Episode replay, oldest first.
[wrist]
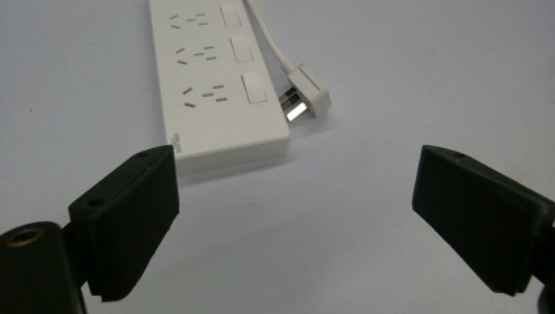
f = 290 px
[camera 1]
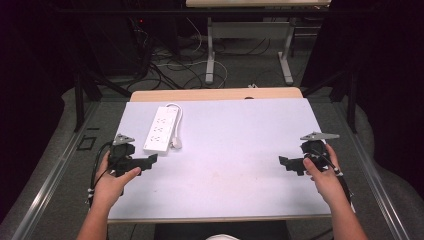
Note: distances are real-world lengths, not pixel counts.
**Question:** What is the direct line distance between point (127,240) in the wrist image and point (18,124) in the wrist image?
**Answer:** approximately 8.5 inches

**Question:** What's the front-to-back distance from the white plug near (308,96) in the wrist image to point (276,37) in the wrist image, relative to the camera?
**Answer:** approximately 2.9 inches

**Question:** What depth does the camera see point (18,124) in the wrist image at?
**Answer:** approximately 8.3 inches

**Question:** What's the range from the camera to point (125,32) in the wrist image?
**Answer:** approximately 10.6 inches

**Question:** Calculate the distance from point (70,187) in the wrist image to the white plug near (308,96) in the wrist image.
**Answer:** approximately 7.0 inches

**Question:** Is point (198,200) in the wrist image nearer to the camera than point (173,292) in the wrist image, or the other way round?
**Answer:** point (173,292) in the wrist image

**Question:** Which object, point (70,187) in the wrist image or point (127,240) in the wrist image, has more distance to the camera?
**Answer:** point (70,187) in the wrist image

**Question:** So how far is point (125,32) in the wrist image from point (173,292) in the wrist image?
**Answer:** approximately 9.4 inches

